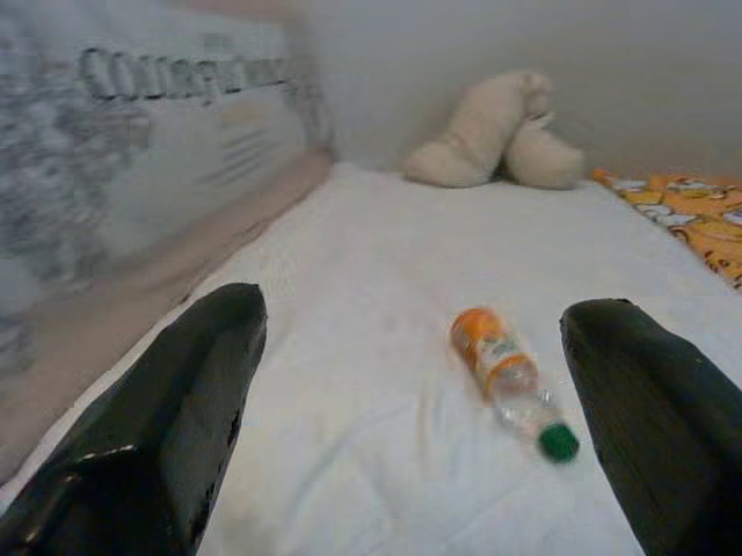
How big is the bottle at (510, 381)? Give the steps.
True span ~ 17.3 cm
Edges: (468, 311), (557, 460)
Apparent span = sqrt((557 - 468)**2 + (460 - 311)**2) = 174 px
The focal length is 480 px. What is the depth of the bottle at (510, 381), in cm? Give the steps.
Depth = focal length * true span / apparent span = 480 * 17.3 / 174 = 47.7 cm
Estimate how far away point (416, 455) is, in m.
0.40
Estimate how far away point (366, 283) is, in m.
0.68
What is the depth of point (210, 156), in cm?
77.6
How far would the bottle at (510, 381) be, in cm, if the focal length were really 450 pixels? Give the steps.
Depth = focal length * true span / apparent span = 450 * 17.3 / 174 = 44.7 cm
